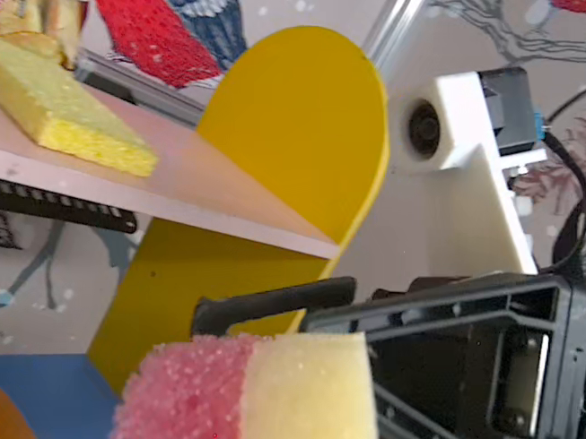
measured distance the spot at pixel (30, 66) to the spot at pixel (179, 176) (cm):
10.7
distance from the spot at pixel (258, 164) to the spot at pixel (371, 15) (cm):
41.9
nearer to lens (the spot at pixel (265, 19) / the spot at pixel (277, 37)):
spot at pixel (277, 37)
the spot at pixel (30, 66) observed depth (cm):
34.9
depth excess of the spot at pixel (258, 164) over the spot at pixel (179, 176) (cm):
16.7
less depth (the spot at pixel (293, 114) vs the spot at pixel (371, 15)):
spot at pixel (293, 114)
the spot at pixel (265, 19) ↔ the spot at pixel (277, 37) distance (cm):
19.9
